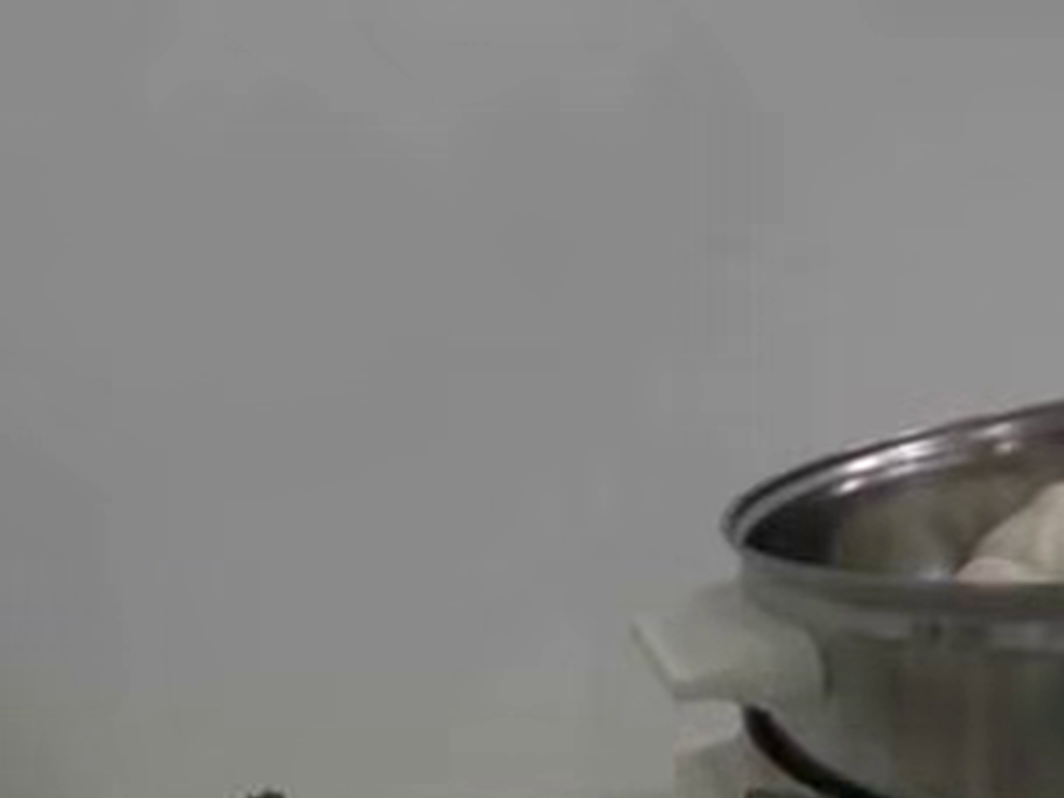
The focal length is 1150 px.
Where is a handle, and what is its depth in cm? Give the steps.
Pixel: (733, 656)
Edges: (669, 687), (788, 627)
Size in the image = sqrt((788 - 669)^2 + (687 - 627)^2) = 133 px
Physical size: about 4.0 cm
Distance = focal length * physical size / size in the image = 1150 * 4.0 / 133 = 34.6 cm
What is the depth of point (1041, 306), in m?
0.659
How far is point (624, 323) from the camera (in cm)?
66.1
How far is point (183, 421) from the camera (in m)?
0.672
